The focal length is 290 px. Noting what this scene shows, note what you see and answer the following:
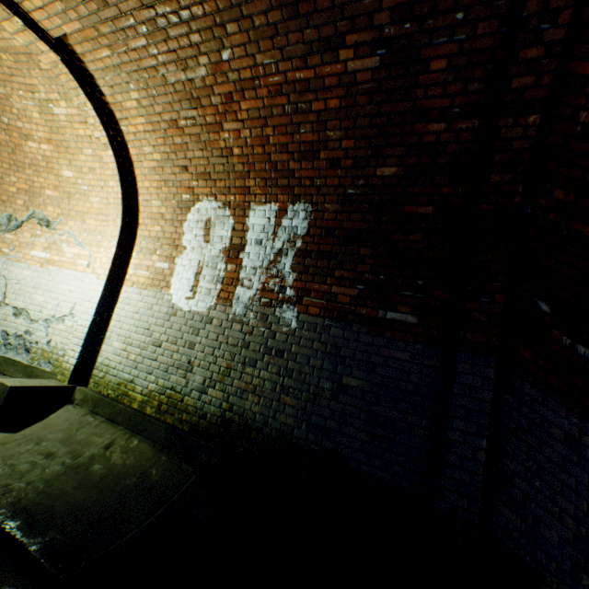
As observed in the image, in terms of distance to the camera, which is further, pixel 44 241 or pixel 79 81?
pixel 44 241

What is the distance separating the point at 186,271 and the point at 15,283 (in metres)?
3.49

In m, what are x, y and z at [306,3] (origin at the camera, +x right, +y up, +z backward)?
(0.10, 2.49, -2.52)

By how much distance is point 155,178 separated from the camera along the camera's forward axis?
14.5ft

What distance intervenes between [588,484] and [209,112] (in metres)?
5.05

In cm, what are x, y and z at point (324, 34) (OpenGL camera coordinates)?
(27, 233, -264)

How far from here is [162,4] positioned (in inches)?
113

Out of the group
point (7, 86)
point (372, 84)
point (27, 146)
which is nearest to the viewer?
point (372, 84)

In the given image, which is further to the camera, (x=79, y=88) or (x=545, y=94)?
(x=79, y=88)

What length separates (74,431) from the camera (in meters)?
3.62

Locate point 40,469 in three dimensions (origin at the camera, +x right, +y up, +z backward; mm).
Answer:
(-2554, -1766, -2967)

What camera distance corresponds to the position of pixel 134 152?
4.38 m

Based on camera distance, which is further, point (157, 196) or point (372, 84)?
point (157, 196)

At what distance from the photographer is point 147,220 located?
462cm

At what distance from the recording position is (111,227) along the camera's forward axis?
4629 millimetres

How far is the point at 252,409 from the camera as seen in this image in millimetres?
3316

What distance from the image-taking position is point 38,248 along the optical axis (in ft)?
17.2

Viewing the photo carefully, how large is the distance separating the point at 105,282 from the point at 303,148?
3496 mm

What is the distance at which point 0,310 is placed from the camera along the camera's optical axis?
5.07 m

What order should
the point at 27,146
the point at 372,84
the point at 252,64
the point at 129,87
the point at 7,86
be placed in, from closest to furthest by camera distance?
the point at 372,84 → the point at 252,64 → the point at 129,87 → the point at 7,86 → the point at 27,146

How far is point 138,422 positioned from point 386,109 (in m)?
4.50

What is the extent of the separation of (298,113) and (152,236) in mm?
2846

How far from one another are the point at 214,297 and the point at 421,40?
3345mm
